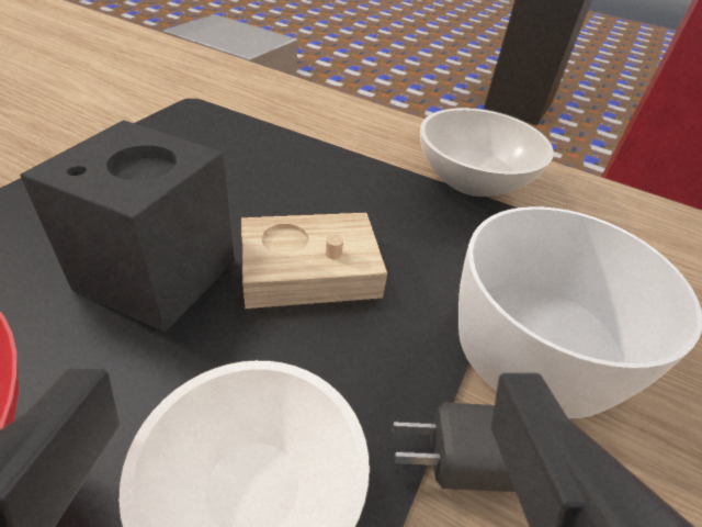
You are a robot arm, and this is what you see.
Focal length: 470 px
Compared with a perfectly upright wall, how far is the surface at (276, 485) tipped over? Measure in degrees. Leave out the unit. 90
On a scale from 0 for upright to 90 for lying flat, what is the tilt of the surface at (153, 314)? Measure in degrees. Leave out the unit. 0
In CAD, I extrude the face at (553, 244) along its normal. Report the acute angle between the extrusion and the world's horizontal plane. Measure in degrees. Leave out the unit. 7
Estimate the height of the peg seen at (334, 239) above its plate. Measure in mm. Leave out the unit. 10
